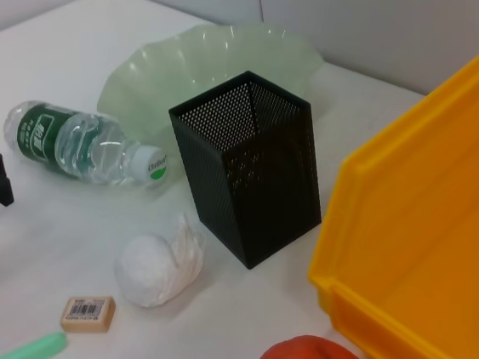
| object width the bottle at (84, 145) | 6.0 cm |
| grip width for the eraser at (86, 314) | 2.3 cm |
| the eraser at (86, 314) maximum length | 3.4 cm |
